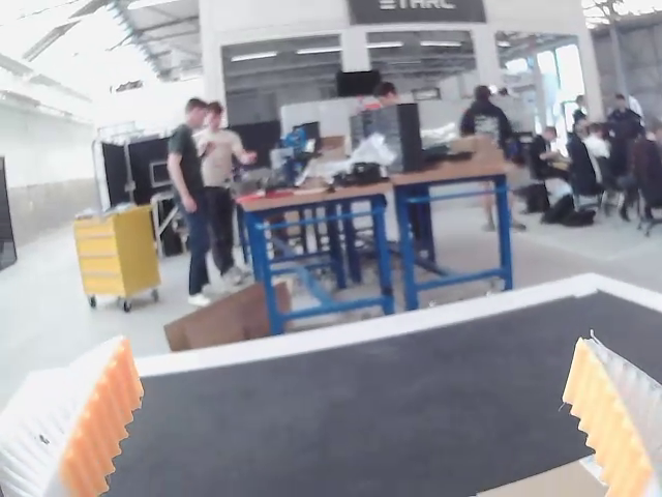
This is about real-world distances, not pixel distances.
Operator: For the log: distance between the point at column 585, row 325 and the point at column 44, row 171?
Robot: about 663 centimeters
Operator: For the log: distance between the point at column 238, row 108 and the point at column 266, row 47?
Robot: about 76 centimeters
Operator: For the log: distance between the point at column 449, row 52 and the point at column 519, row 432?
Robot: about 619 centimeters
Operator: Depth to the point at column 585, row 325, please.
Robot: about 93 centimeters
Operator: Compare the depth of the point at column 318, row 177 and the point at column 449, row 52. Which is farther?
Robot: the point at column 449, row 52
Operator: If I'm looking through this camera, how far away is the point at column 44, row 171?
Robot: about 591 centimeters
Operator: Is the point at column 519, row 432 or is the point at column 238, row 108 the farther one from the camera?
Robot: the point at column 238, row 108
